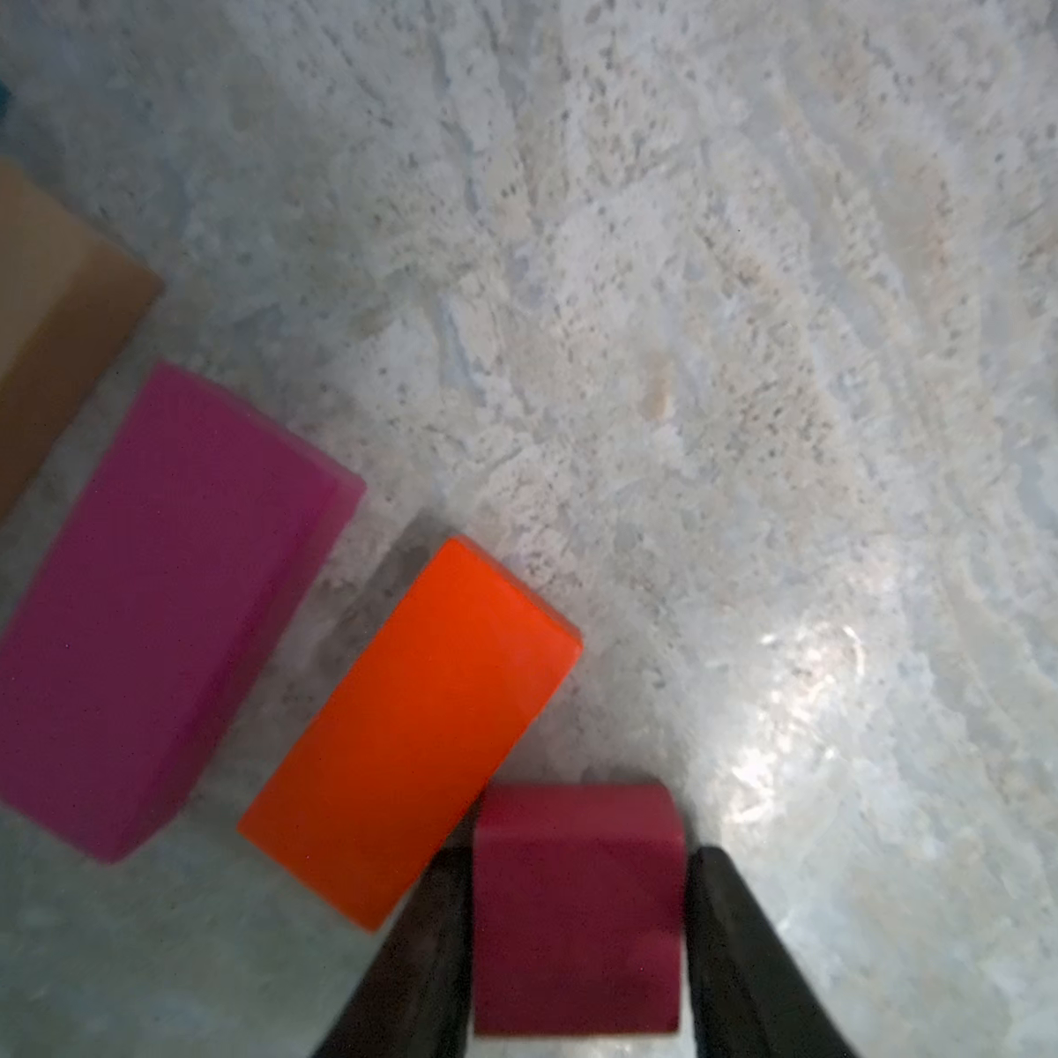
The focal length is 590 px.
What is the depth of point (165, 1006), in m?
0.10
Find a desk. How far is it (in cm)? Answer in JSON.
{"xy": [1024, 457], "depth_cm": 9.7}
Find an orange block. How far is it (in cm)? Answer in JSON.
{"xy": [413, 724], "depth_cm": 8.2}
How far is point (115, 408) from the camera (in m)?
0.09
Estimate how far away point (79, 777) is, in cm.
7.9
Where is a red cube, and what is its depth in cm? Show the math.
Pixel: (579, 908)
Edges: (473, 910), (684, 910)
Apparent span = 684 - 473 = 211 px
Physical span ≈ 2.9 cm
Depth = focal length · physical span / apparent span = 590 · 2.9 / 211 = 8.1 cm
